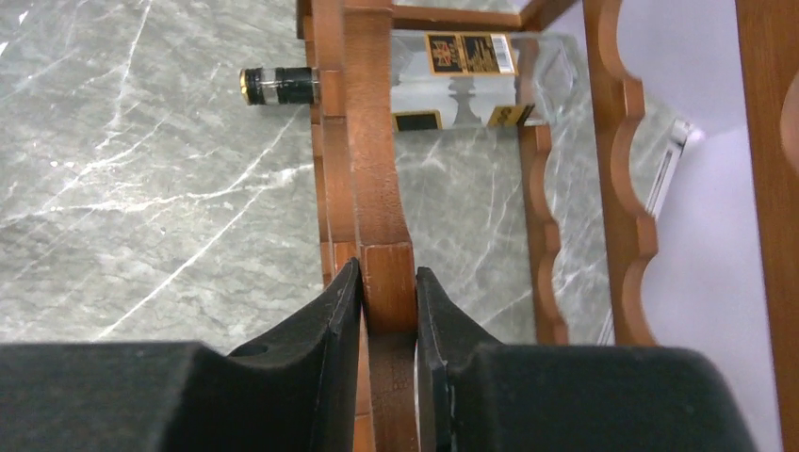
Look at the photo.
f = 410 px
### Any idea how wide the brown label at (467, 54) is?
Approximately 3.4 cm.

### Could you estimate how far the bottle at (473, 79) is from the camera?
Looks like 33.0 cm.

